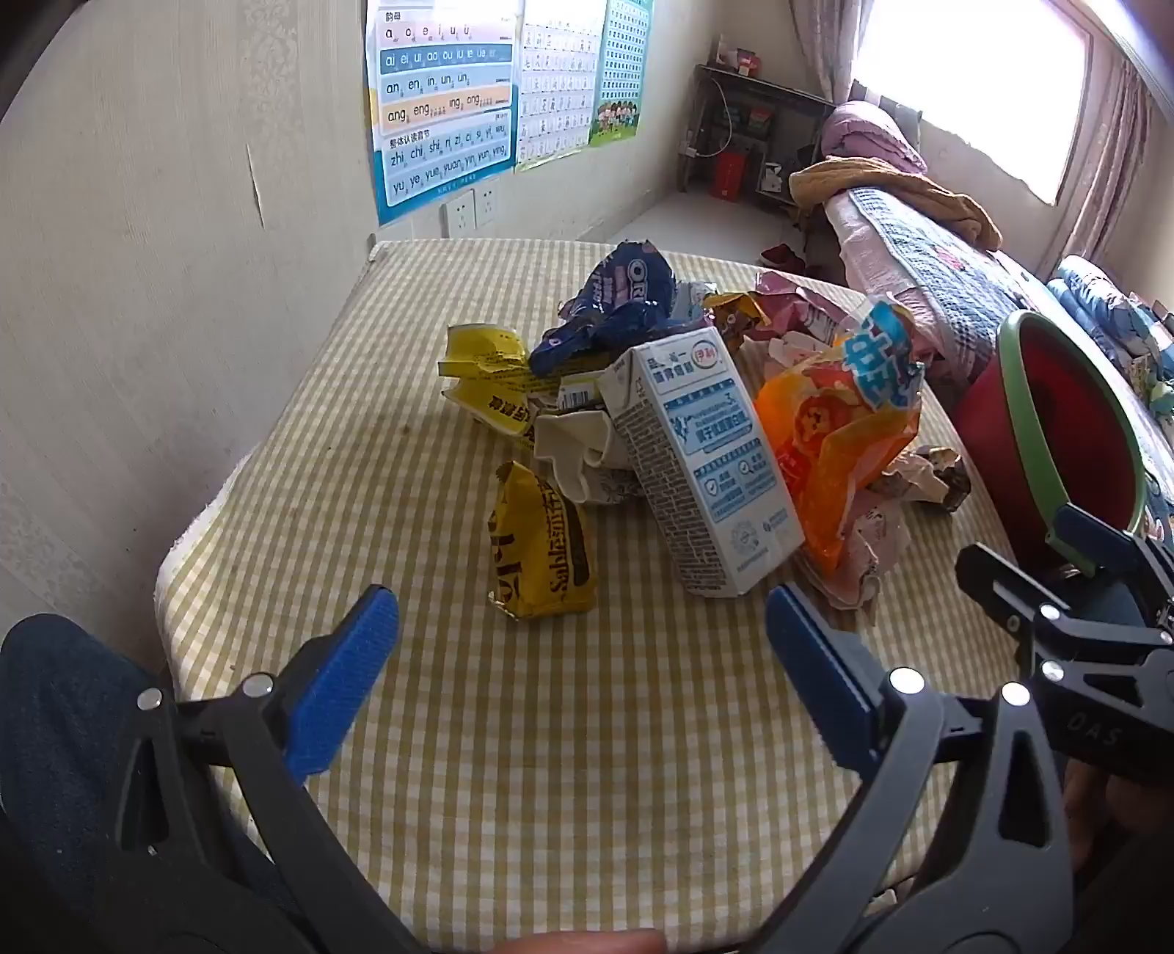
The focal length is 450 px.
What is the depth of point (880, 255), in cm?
58.7
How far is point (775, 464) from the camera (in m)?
0.193
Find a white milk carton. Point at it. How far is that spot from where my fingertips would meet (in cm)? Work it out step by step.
Where the fingertips would meet: pixel (582, 578), depth ≈ 13.1 cm
White milk carton: pixel (674, 395), depth ≈ 17.8 cm
Ahead = object depth − fingertip depth = 17.8 − 13.1 = 4.7 cm
Right of the fingertips ≈ 3.7 cm
Down from the fingertips ≈ -6.1 cm
Total distance = √(ahead² + right² + down²) = √(4.7² + 3.7² + (-6.1)²) = 8.5 cm
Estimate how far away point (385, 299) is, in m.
0.342
